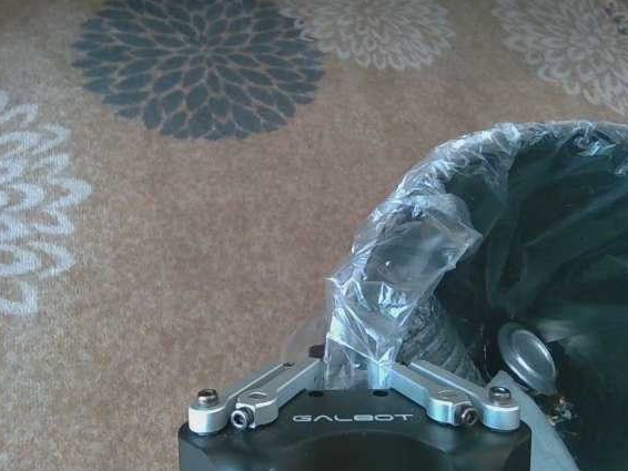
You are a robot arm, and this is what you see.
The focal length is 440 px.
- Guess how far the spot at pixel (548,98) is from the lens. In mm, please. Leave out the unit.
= 802
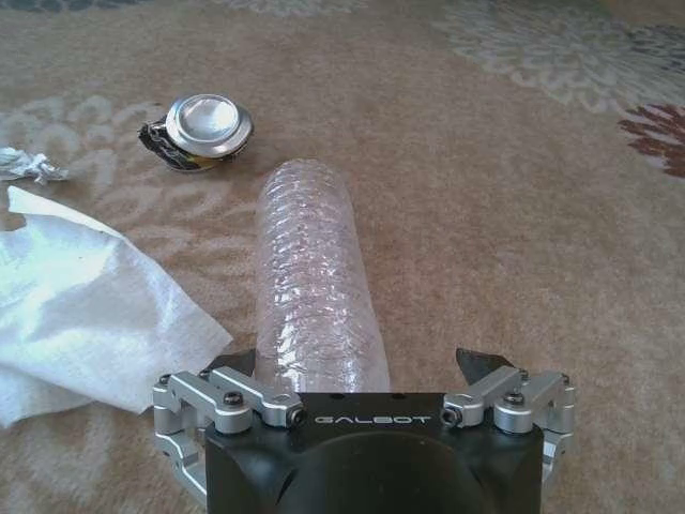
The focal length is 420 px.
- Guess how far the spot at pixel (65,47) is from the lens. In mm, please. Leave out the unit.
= 469
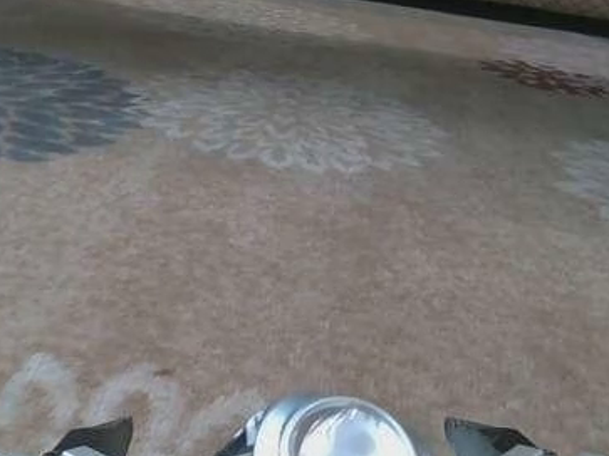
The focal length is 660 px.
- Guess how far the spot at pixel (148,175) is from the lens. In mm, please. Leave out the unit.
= 508
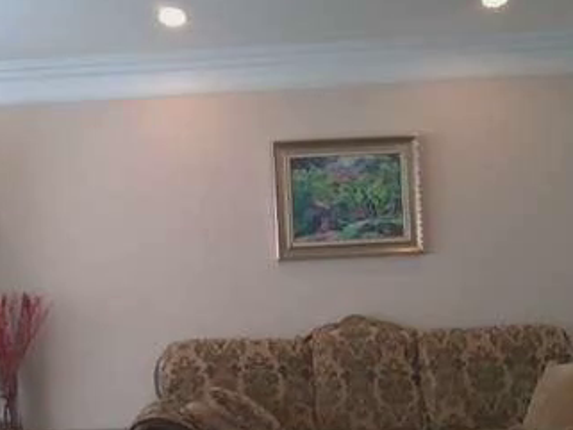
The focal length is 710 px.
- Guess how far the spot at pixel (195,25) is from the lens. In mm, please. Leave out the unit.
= 3660
